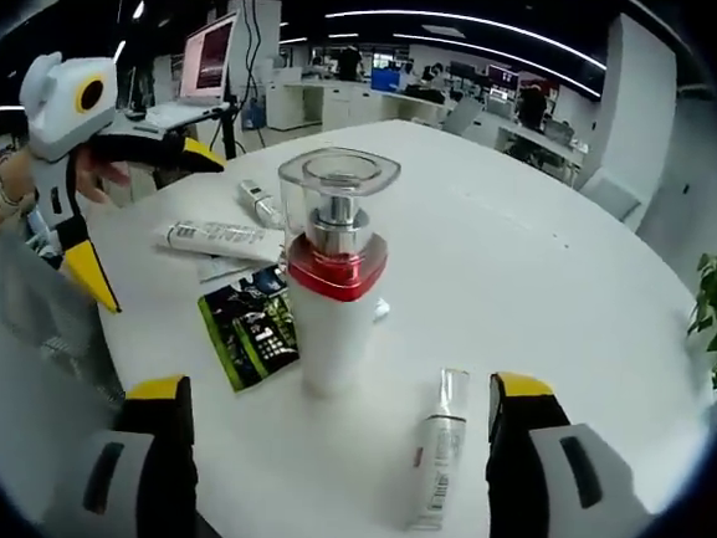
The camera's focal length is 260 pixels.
- Checking: how far is the spot at pixel <159, 282> from my camera right now, in metres? Number only.
= 0.243
- In terms of distance from the camera, by what margin does the spot at pixel <249, 218> exceed the small white tube near <435, 455>, in metres? Number only.
= 0.217
- How far into the scene is the pump bottle near <334, 275>, counting from the camera, in metres? Number only.
= 0.101
- Ranking the spot at pixel <533, 307> and the spot at pixel <380, 450> by distance from the camera, which comes out farther?
= spot at pixel <533, 307>
- What's the camera's distance to the spot at pixel <256, 108>, in metres? Number only.
= 3.127
- Let me know the depth of the spot at pixel <400, 85>. Measure in metres. Number only.
= 2.229
- What's the distance between the spot at pixel <533, 307> and the pump bottle near <334, 275>, in metres? Number only.
= 0.288
